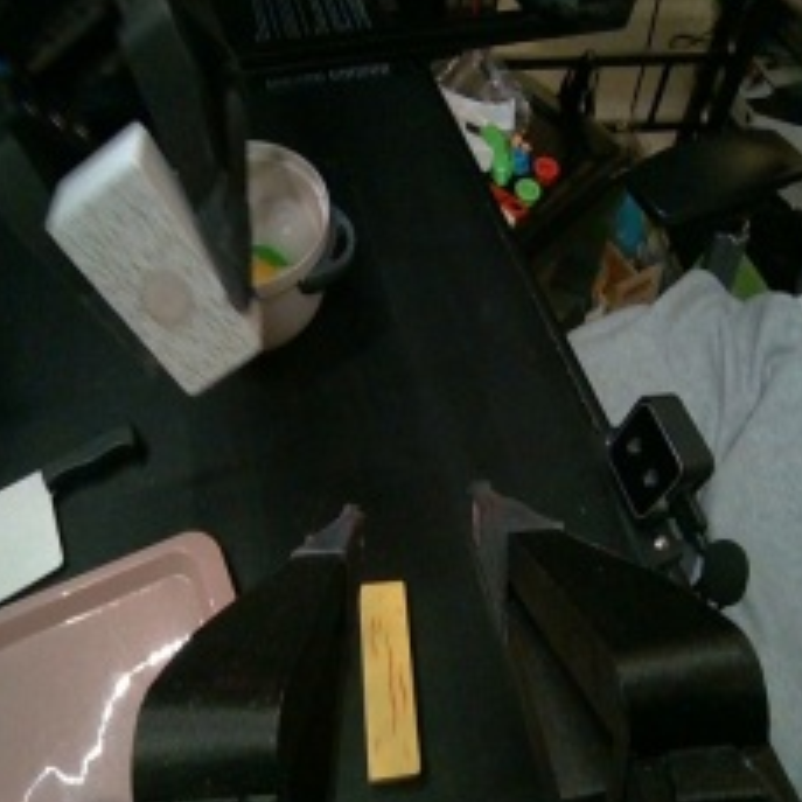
Prompt: Estimate the distance from the camera to the yellow stick. (in cm)
Response: approximately 28.3 cm

Prompt: The yellow stick: how wide? (in cm)
Response: approximately 2.7 cm

